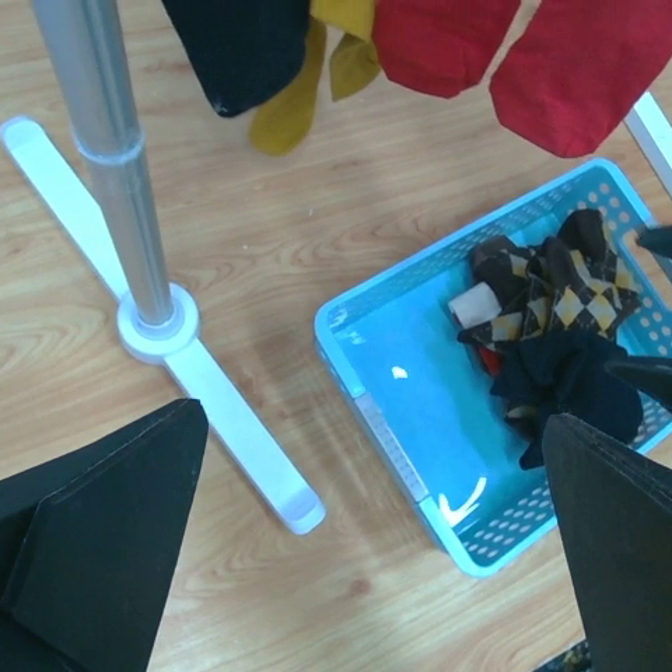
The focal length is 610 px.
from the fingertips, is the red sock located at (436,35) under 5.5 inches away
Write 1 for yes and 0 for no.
0
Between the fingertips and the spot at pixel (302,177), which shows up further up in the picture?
the spot at pixel (302,177)
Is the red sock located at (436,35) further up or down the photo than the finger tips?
up
